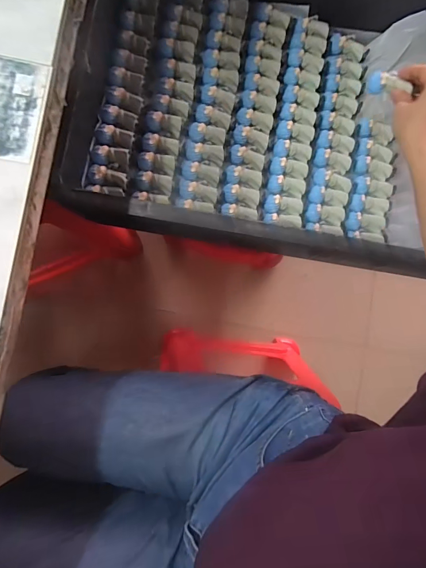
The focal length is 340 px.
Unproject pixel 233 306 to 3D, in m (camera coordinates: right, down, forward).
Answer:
(0.067, 0.069, 1.032)

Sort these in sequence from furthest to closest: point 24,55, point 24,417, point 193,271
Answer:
point 193,271 → point 24,417 → point 24,55

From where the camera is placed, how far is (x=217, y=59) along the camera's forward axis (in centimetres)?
51.0

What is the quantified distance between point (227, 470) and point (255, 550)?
116 mm

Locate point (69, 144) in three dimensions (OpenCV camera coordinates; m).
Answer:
(-0.174, -0.171, 0.427)

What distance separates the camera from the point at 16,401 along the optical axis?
0.463 m

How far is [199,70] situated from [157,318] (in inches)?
28.69

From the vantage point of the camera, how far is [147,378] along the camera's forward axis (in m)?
0.456

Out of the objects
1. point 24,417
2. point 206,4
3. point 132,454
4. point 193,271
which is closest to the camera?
point 132,454

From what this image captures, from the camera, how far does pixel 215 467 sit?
41.3 cm

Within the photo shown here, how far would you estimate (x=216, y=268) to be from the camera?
1.004 meters

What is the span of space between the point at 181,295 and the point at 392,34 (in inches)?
31.48

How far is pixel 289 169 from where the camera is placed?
50.2 cm

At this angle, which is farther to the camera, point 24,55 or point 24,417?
point 24,417

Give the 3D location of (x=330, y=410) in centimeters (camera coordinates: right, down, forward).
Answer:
(15.3, 16.2, 42.9)

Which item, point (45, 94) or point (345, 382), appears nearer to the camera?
point (45, 94)

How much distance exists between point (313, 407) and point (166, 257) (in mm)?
718

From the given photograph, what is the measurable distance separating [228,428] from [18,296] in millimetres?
277

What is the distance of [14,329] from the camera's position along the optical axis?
0.270 meters

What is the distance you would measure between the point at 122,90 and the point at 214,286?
0.620m

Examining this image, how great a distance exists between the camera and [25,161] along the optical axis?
26.5 cm

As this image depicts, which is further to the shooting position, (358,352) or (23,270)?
(358,352)

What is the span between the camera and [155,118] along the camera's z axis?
19.38 inches
